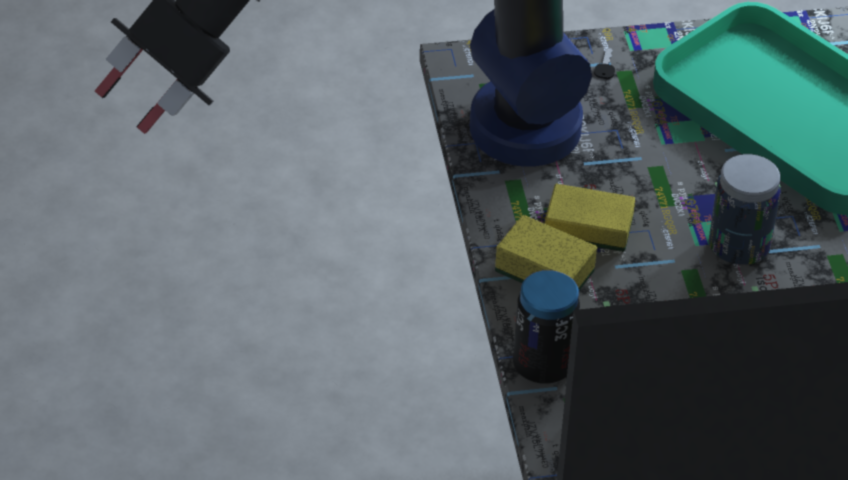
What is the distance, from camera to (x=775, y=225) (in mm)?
2919

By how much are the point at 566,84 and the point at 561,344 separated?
0.357 metres

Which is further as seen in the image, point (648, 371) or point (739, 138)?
point (739, 138)

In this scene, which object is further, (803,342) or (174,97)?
(174,97)

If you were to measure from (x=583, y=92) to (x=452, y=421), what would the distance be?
0.794m

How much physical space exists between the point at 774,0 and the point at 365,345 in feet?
3.349

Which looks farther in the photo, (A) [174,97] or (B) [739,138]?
(B) [739,138]

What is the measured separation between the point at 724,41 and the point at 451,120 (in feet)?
1.186

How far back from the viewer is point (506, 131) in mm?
2965

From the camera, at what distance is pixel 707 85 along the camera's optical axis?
307.8 cm

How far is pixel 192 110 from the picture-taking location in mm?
4032

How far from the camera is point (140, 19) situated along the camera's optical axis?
264.8 centimetres

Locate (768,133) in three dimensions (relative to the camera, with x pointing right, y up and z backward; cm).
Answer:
(40.0, 12.4, -302.2)

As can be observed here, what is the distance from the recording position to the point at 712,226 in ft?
9.396

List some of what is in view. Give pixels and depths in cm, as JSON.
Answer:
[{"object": "sponge", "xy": [592, 215], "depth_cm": 287.7}]

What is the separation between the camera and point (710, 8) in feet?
13.909

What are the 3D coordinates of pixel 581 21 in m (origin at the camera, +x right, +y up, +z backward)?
(0.255, 0.353, -4.207)

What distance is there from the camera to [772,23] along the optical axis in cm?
314.5
